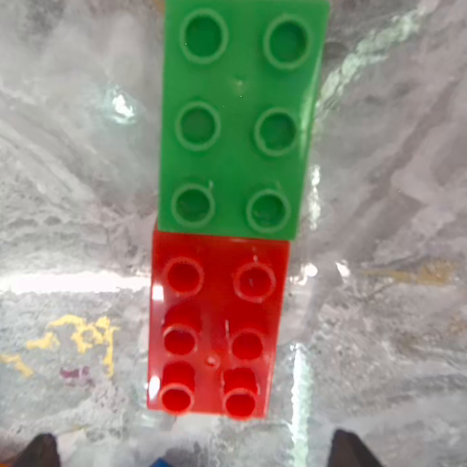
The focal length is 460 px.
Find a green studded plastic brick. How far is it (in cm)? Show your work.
Position in the image: (245, 44)
Opposite edges: (163, 110), (312, 120)
Apparent size = sqrt((312 - 163)^2 + (120 - 110)^2) = 149 px
Real size: about 3.0 cm
Distance from the camera = focal length * real size / apparent size = 460 * 3.0 / 149 = 9.3 cm
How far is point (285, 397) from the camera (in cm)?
14.1
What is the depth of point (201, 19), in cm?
8.7
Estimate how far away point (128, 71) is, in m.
0.11
